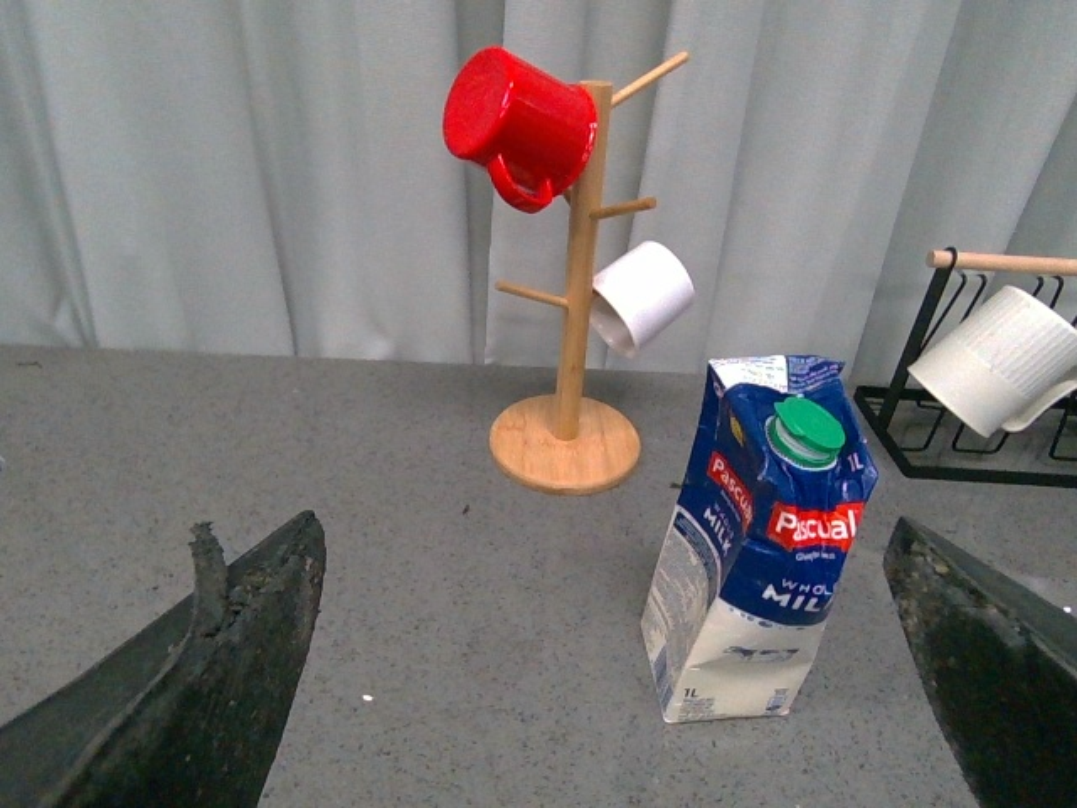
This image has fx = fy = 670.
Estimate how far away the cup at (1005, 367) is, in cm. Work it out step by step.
Actual span ≈ 10.0 cm
Edge pixels: (966, 319), (1042, 412)
Span in the image = √((1042 − 966)² + (412 − 319)²) = 120 px
Depth = focal length × actual span ÷ span in the image = 670 × 10.0 ÷ 120 = 55.8 cm
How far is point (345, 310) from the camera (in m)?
0.68
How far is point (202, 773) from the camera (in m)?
0.07
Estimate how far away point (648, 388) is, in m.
0.68
